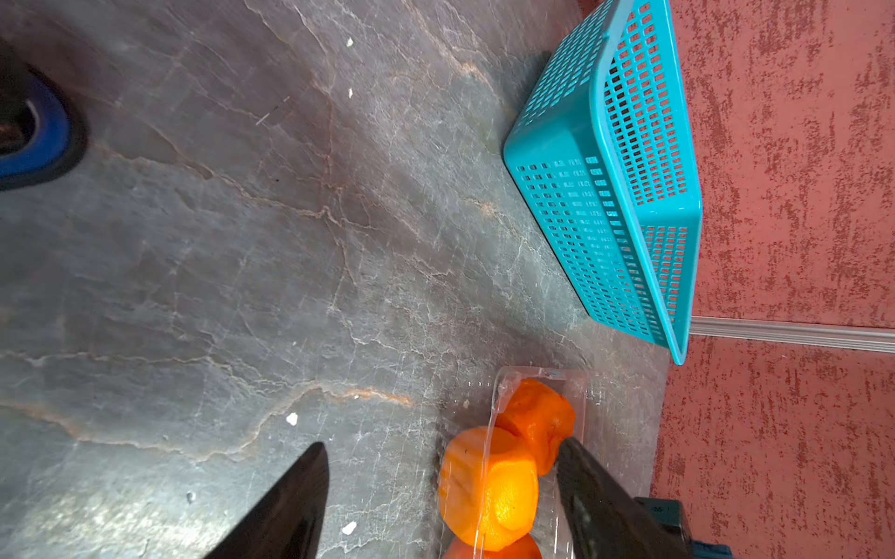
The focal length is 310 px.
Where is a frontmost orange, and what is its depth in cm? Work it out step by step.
Position in the image: (486, 490)
Endpoints: (438, 484), (538, 494)
Span in the image = √((538 - 438)² + (494 - 484)²) = 100 px
True span ≈ 7.0 cm
Depth = focal length × true span / span in the image = 310 × 7.0 / 100 = 21.7 cm
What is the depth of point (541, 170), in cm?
27.5
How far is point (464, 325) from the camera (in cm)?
26.8
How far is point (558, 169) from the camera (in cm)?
26.2
